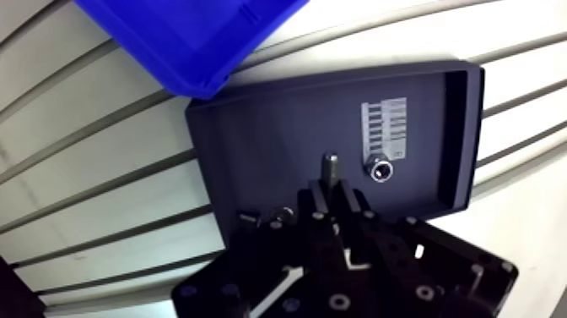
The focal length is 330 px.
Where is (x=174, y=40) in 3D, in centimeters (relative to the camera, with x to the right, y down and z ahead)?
(-6.2, -7.8, 18.9)

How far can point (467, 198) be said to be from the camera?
0.240m

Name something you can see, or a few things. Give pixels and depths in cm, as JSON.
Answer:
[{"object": "label", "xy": [385, 127], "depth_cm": 23.1}, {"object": "dark tray", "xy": [244, 135], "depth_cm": 22.9}, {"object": "blue bin", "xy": [181, 35], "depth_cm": 19.6}]

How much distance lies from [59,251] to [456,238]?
0.356 metres

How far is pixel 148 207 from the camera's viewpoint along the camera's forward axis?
0.259m

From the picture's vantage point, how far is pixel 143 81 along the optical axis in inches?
8.28

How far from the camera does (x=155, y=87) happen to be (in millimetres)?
213

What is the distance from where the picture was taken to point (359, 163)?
244 mm

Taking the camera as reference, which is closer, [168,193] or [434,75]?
[434,75]

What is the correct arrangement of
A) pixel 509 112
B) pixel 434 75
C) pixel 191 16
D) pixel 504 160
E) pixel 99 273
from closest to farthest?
pixel 191 16, pixel 434 75, pixel 509 112, pixel 504 160, pixel 99 273

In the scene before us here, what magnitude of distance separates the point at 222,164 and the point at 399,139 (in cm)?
13.6

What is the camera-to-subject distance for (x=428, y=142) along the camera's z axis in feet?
0.783

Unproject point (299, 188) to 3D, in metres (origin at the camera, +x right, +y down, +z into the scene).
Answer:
(0.022, 0.020, 0.251)

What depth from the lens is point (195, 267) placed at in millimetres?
295

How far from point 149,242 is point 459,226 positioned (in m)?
0.299

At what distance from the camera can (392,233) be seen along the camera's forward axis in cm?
12.2

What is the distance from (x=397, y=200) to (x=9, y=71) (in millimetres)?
346

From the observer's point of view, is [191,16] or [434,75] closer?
[191,16]
